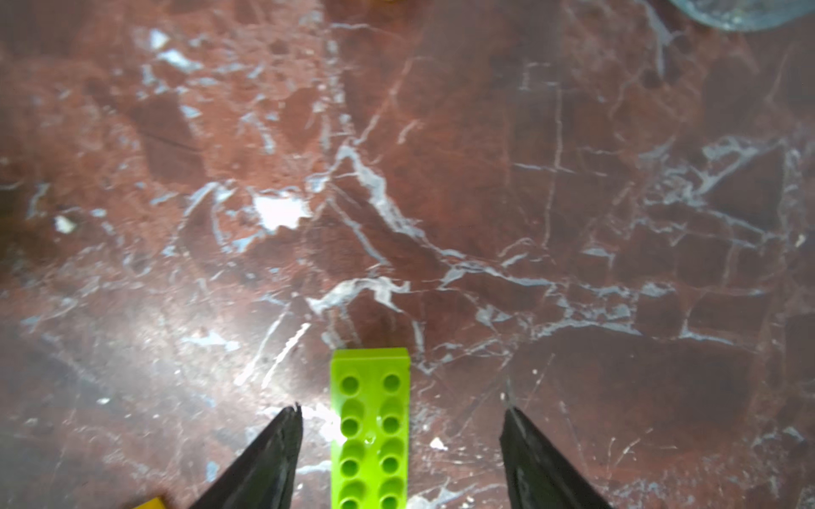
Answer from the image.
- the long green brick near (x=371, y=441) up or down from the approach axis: down
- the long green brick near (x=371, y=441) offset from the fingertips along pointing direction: 1.0 cm
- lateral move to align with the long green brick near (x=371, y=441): left by 1.2 cm
